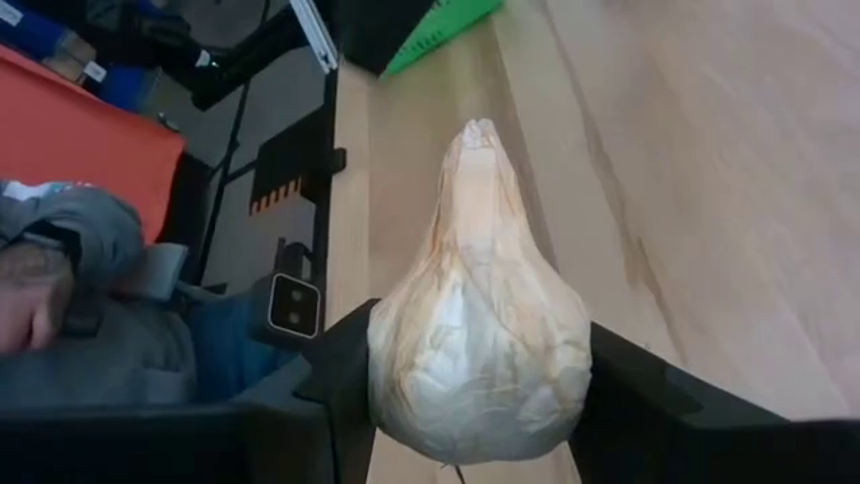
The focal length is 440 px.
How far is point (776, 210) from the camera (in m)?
0.208
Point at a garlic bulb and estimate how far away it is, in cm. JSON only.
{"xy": [479, 377], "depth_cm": 7.2}
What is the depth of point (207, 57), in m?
0.625
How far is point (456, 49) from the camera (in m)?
0.397
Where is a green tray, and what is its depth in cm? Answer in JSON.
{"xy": [440, 22], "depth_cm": 39.0}
